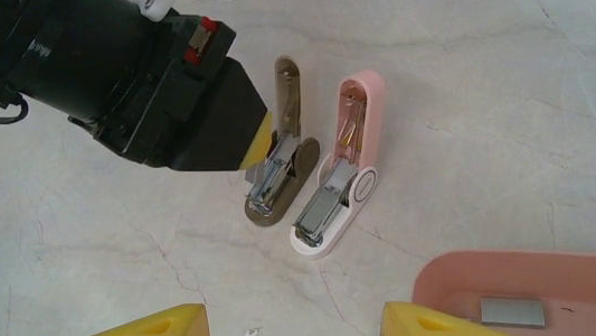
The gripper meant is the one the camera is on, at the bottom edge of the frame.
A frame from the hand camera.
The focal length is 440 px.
the pink tray at [595, 296] lateral offset from the fingertips (millimeters; count right as positive) = +137
